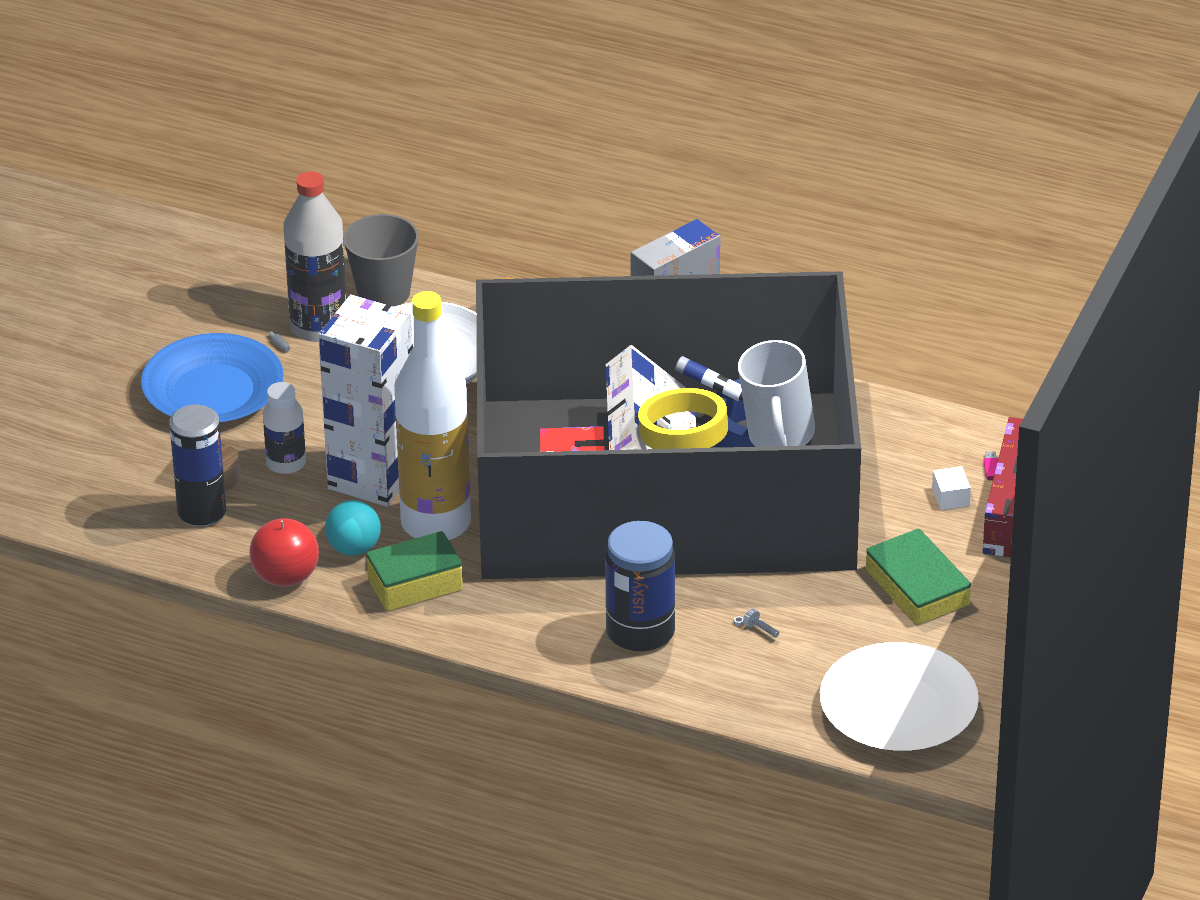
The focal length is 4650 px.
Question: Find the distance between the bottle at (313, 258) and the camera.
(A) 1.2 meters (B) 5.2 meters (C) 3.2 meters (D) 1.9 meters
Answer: B

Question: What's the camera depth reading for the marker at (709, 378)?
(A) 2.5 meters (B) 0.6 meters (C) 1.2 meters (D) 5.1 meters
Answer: D

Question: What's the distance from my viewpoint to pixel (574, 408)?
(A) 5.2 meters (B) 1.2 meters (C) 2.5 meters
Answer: A

